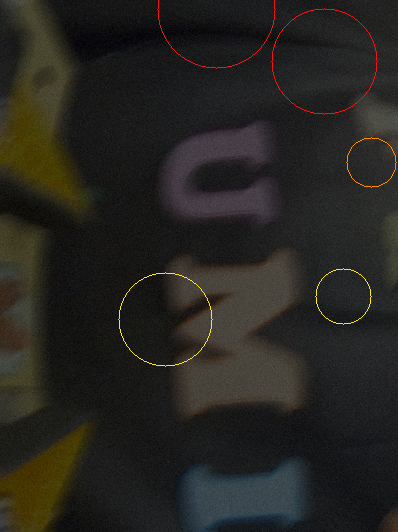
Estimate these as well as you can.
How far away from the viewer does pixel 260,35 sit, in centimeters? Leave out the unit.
91.5
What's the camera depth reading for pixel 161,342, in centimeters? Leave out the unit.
75.3
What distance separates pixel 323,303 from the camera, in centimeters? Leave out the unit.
74.3
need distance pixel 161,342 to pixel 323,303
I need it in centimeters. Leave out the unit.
41.9
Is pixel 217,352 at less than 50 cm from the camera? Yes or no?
No.
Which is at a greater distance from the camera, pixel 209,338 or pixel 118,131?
pixel 118,131
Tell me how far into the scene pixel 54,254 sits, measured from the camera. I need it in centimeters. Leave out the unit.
83.0
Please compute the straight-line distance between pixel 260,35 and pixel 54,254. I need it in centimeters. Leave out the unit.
91.4
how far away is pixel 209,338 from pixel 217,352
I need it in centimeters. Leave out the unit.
3.7
